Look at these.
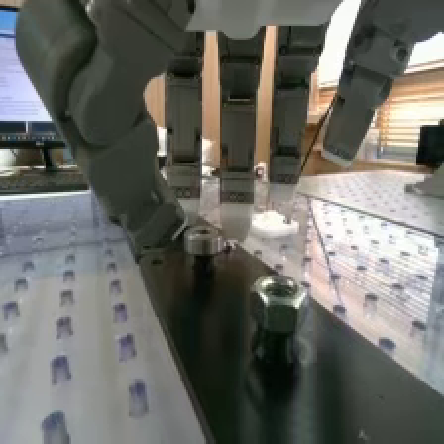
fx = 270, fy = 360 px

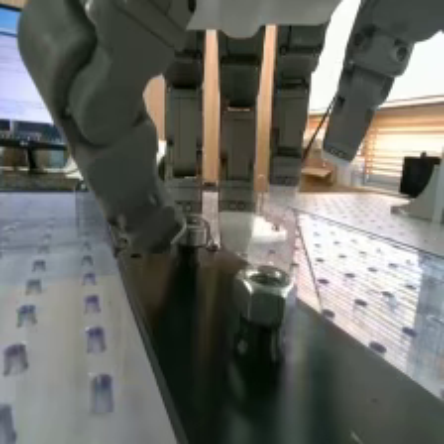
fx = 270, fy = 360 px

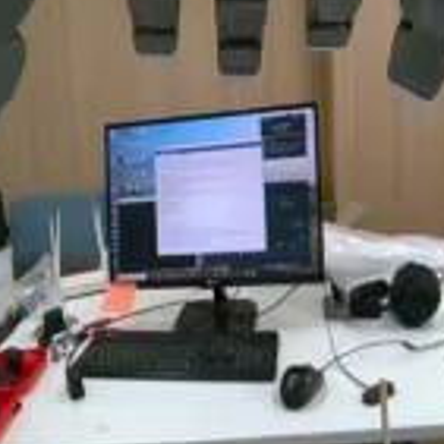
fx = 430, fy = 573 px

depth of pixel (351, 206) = 2629 mm
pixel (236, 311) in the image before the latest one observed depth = 111 mm
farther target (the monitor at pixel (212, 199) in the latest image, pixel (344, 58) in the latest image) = Pixel (344, 58) in the latest image
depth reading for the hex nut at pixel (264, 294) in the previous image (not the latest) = 82 mm
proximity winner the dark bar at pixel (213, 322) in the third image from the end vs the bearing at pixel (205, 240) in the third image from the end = The dark bar
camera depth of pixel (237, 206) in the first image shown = 314 mm
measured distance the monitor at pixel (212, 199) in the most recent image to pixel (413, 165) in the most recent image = 1959 mm
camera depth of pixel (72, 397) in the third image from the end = 92 mm
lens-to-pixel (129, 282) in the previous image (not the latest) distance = 128 mm
